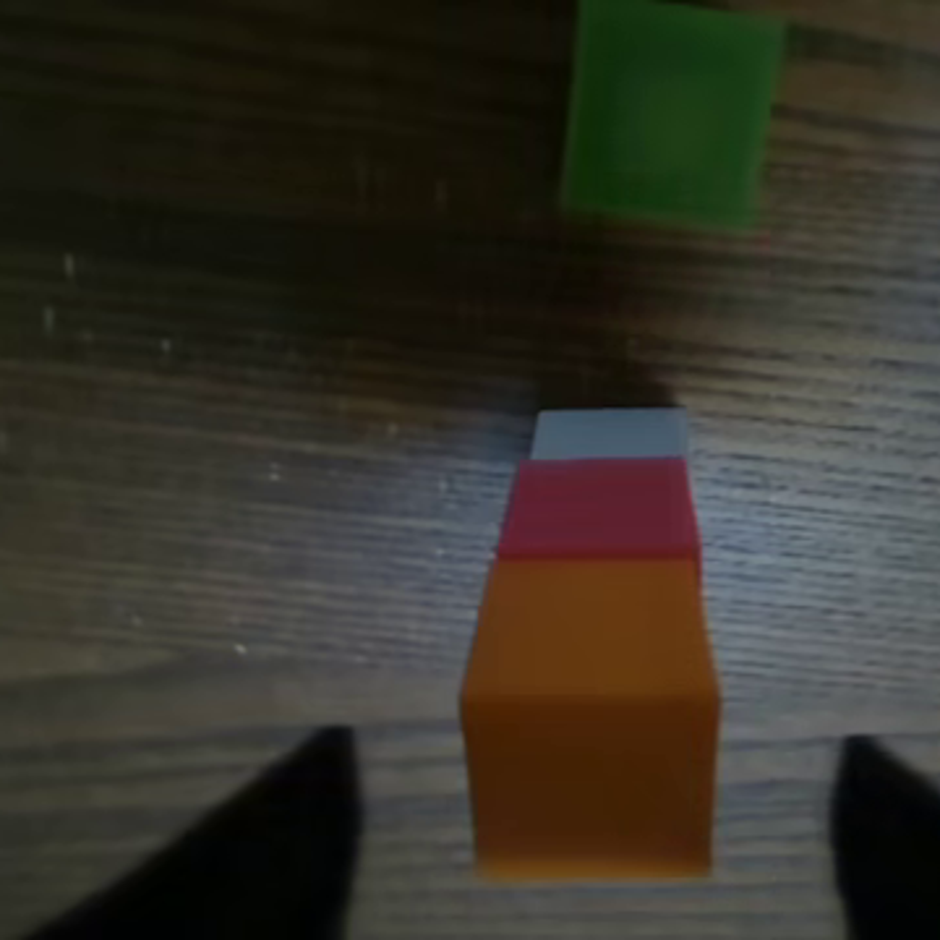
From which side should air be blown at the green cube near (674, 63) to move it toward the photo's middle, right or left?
right
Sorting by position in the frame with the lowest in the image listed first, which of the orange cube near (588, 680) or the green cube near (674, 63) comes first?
the orange cube
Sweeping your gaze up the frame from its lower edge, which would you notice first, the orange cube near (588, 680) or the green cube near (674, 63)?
the orange cube
